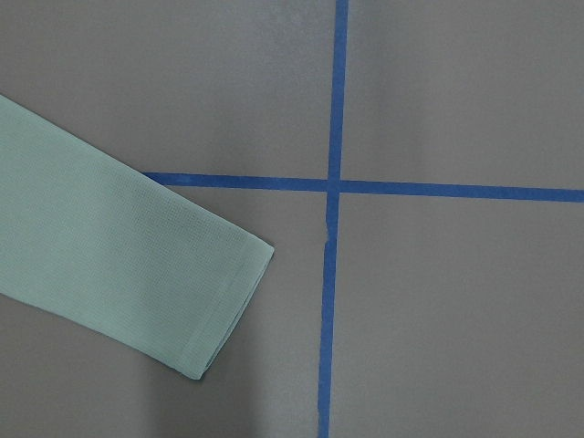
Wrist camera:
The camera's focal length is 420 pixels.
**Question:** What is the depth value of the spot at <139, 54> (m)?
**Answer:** About 0.343 m.

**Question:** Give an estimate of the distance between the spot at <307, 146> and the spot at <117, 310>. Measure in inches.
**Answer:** It's about 8.0 in.

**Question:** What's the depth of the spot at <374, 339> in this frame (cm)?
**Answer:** 34.1 cm or so.

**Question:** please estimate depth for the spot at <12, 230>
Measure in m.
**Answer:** It's 0.343 m away.

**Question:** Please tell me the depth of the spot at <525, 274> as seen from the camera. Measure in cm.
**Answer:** Depth: 34.0 cm.

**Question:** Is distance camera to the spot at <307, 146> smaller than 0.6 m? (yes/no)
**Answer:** yes

